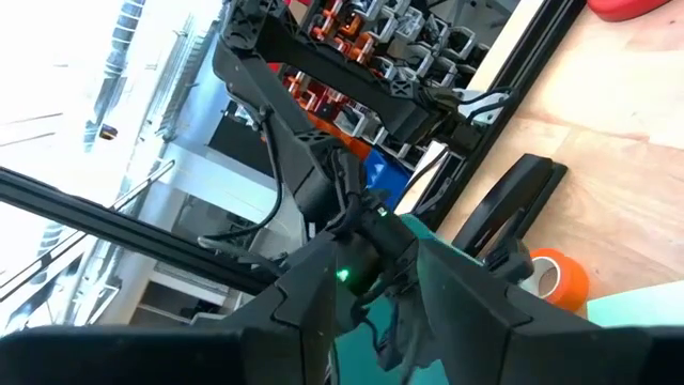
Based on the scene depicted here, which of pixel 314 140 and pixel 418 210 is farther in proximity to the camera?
pixel 418 210

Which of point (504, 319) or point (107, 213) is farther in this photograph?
point (107, 213)

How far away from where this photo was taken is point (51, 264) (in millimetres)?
3583

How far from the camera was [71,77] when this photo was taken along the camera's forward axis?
3449 mm

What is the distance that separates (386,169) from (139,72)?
334.2 cm

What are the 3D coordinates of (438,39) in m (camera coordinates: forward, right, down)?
(2.010, 0.550, -0.911)

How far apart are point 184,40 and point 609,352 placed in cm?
483.4

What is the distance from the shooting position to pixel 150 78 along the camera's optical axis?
3967 mm

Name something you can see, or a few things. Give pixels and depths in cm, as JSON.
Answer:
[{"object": "orange tape", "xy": [550, 272], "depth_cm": 34.0}]

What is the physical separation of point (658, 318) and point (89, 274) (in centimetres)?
509.9

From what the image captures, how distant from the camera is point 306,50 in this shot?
0.450m

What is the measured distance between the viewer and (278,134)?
1.150ft

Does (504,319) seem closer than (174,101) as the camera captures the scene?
Yes

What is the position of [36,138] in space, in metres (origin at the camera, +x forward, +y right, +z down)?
(3.360, -3.009, -0.557)

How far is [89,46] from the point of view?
3425 mm

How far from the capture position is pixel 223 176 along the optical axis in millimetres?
4763

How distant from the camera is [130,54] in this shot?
145.21 inches

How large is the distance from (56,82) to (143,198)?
173.9 cm
